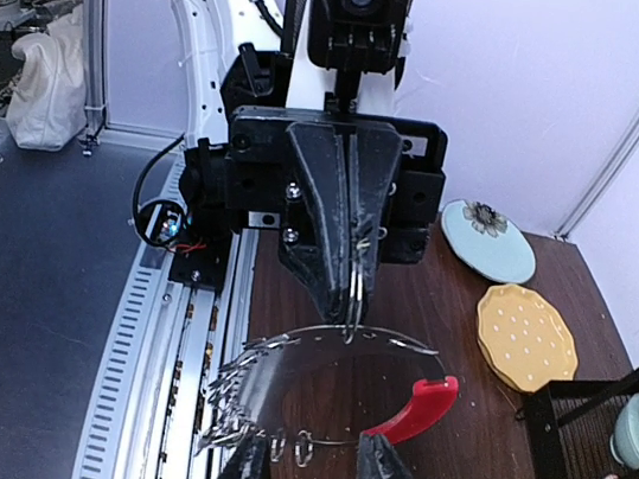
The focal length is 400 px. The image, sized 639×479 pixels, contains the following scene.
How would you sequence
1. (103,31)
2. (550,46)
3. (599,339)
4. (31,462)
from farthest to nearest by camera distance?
(599,339)
(550,46)
(103,31)
(31,462)

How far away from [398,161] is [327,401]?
13.42 inches

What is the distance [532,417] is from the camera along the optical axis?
42.4 centimetres

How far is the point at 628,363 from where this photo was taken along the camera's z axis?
578 millimetres

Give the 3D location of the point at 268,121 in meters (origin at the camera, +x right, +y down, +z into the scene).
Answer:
(-0.020, -0.048, 0.157)

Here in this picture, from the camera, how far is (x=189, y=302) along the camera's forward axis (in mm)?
457

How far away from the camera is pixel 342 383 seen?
1.434 feet

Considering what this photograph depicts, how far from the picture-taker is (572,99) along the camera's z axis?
62.0 centimetres

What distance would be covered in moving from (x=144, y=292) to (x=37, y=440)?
214 millimetres

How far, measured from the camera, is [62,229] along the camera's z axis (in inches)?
18.30

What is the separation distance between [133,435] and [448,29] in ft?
2.229

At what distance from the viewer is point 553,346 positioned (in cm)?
54.4

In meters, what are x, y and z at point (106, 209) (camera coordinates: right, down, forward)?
(-0.300, -0.042, 0.511)

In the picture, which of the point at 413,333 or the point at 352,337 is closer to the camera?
the point at 352,337

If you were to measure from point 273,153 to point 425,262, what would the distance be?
488 millimetres

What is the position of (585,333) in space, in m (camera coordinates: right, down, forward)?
(0.475, 0.168, 0.599)

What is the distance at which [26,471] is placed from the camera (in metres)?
0.265

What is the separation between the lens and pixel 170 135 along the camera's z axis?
2.116 feet

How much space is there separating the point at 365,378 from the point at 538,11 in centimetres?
61.2

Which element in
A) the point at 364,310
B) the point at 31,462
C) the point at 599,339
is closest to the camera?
the point at 364,310

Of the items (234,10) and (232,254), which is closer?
(234,10)

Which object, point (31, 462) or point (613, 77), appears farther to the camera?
point (613, 77)

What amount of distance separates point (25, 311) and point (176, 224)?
23.3 cm
